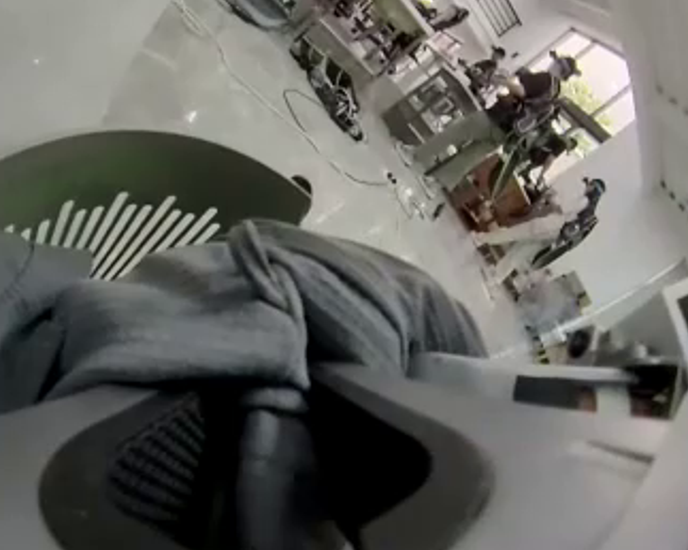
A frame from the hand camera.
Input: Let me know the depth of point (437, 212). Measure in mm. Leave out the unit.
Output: 2568
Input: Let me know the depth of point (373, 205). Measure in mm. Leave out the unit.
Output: 1367
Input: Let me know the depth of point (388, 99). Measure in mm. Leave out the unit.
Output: 2770
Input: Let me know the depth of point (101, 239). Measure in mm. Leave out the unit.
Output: 194
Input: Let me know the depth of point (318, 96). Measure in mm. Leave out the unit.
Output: 1542
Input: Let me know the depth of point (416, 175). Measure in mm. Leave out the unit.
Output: 2615
